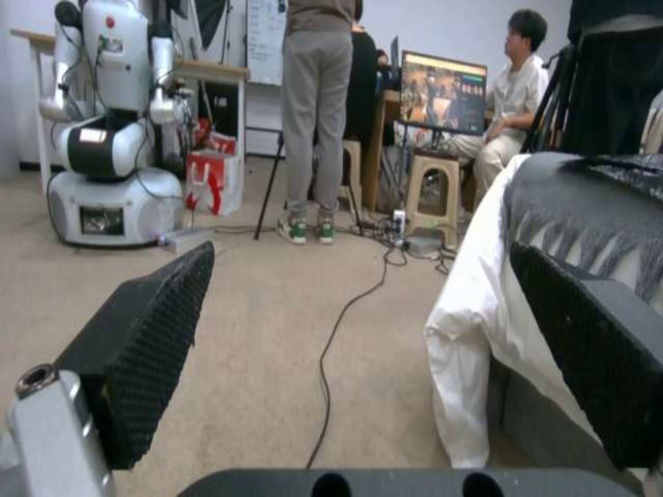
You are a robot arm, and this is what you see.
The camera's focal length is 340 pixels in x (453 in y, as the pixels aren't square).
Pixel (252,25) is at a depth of 3.19 metres.
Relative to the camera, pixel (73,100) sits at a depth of 1.37 metres.
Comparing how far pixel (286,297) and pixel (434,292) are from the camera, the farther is pixel (434,292).
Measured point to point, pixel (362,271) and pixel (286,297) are 0.45 metres apart.
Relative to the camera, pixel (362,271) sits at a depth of 1.61 metres.
